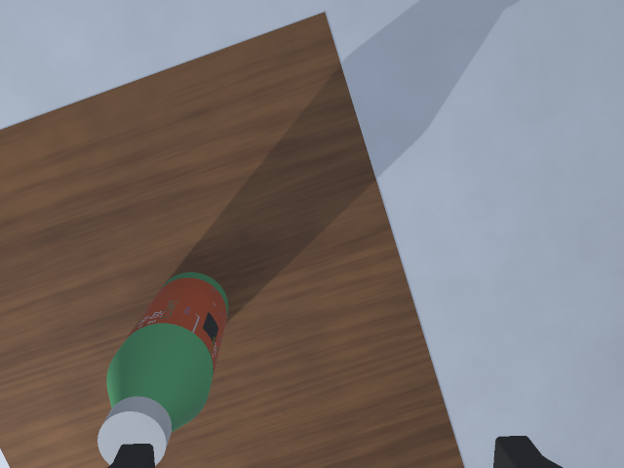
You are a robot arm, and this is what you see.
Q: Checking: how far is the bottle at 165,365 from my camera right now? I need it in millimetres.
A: 259 mm
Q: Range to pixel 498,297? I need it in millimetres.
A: 416 mm
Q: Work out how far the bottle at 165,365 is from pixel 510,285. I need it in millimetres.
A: 274 mm
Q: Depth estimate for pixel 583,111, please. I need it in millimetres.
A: 392 mm
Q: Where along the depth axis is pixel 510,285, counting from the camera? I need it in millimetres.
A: 415 mm
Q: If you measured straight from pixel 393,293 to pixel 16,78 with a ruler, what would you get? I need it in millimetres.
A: 315 mm
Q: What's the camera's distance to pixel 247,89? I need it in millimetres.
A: 370 mm
